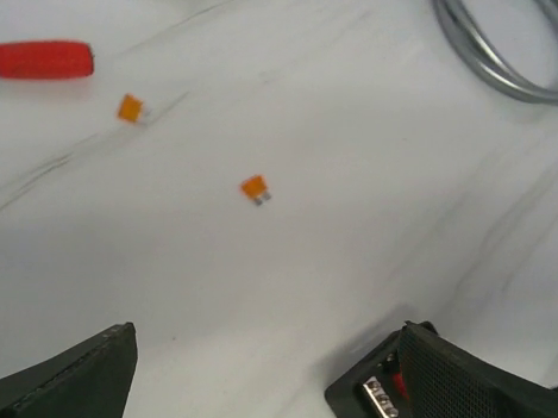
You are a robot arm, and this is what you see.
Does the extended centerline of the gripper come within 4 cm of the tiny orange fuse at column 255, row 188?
Nope

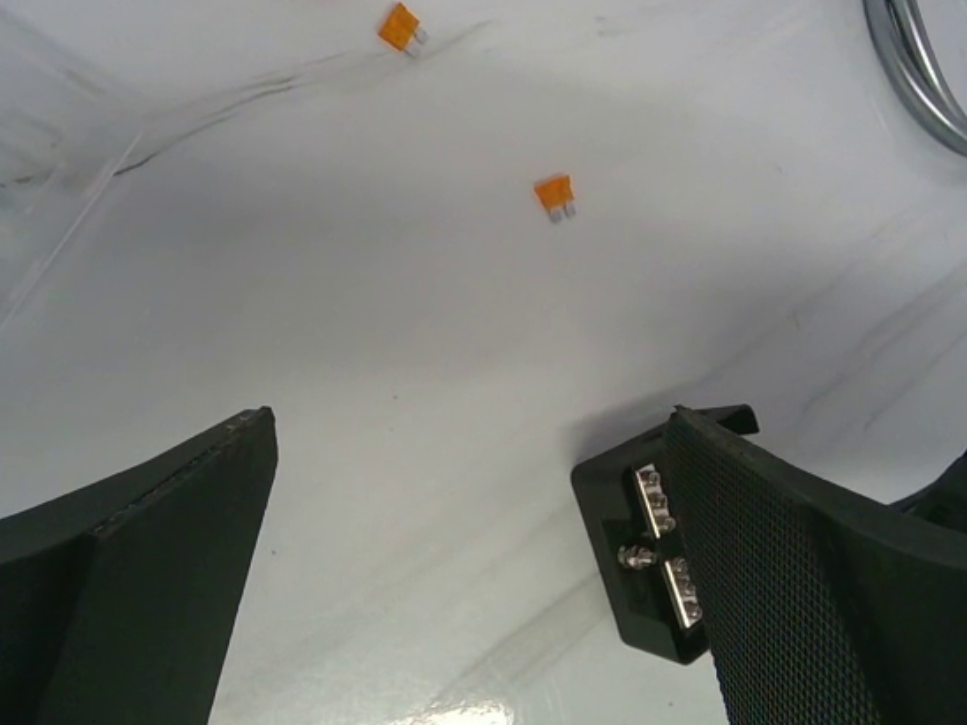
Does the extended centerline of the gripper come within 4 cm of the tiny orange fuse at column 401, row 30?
Yep

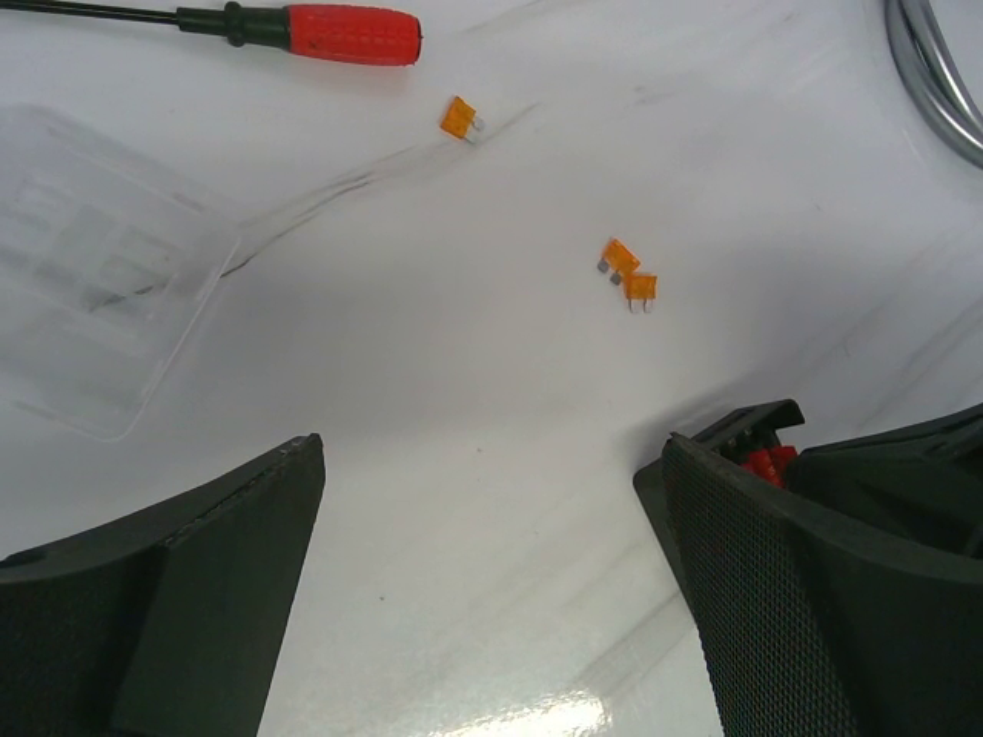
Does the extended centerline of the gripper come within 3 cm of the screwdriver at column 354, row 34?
Nope

